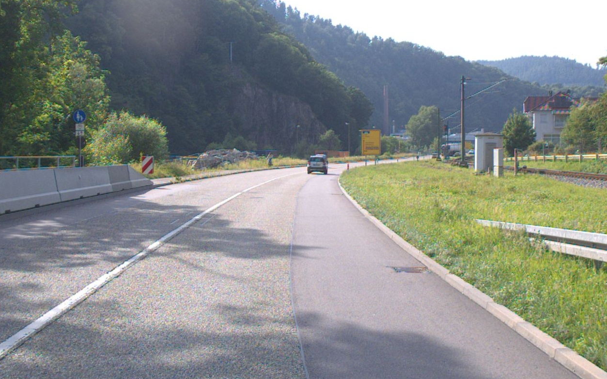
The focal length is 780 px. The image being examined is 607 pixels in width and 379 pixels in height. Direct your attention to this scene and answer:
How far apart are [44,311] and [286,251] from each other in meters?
5.59

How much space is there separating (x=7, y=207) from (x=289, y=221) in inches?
253

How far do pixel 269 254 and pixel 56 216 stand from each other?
8332 mm

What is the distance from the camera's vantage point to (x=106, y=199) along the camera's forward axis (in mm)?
25167

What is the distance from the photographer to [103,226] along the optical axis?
16349 millimetres

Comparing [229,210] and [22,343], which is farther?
[229,210]

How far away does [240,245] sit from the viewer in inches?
535

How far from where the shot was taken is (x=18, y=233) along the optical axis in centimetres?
1479

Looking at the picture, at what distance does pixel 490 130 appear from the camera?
53.9m

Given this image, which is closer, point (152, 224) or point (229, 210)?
point (152, 224)

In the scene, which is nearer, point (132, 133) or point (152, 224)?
point (152, 224)

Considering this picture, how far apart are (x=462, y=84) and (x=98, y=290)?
202 ft

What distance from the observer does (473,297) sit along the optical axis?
8.84 m

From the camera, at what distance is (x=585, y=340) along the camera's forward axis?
6.34 metres

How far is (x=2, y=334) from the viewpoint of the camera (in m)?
6.66

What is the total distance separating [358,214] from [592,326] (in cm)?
1478

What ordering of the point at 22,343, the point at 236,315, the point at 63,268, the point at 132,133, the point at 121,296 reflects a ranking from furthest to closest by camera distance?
the point at 132,133, the point at 63,268, the point at 121,296, the point at 236,315, the point at 22,343

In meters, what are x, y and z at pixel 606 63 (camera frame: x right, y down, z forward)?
(20.62, -8.20, 53.31)

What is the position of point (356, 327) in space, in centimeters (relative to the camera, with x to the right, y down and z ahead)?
(48, 120, 721)

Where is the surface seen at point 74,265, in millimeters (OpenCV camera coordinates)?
(-3182, 1006, 10808)

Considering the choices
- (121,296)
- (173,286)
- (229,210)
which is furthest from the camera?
(229,210)

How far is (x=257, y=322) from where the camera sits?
7438 millimetres

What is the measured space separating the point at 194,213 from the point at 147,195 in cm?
832
